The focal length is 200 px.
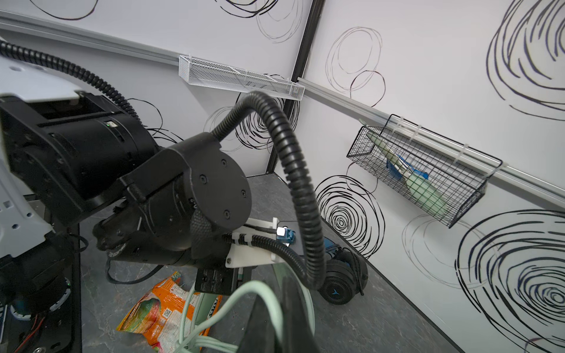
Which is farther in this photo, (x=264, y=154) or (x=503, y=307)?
(x=264, y=154)

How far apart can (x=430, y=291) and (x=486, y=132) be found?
439 mm

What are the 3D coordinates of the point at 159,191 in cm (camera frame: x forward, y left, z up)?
(13.4, 7.9, -1.0)

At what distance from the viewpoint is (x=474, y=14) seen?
0.46 metres

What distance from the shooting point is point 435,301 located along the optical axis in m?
0.58

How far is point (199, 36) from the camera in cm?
56.9

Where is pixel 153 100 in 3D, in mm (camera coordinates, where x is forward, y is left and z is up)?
(582, 362, 207)

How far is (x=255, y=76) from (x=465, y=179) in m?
0.66

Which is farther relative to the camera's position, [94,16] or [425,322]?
[425,322]

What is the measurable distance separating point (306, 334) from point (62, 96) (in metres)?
0.23

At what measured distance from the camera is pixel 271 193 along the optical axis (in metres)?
0.85

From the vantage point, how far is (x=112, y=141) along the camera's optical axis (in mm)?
147

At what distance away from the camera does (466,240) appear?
1.711ft

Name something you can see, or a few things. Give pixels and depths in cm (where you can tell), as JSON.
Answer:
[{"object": "blue inner band", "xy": [331, 244]}, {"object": "orange snack bag", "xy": [159, 312], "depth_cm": 35.5}, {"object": "cable", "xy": [259, 289]}]

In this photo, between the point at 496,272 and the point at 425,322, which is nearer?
the point at 496,272

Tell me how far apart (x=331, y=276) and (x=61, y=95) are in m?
0.54

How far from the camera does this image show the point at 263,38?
2.262 ft

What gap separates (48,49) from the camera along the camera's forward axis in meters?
0.42
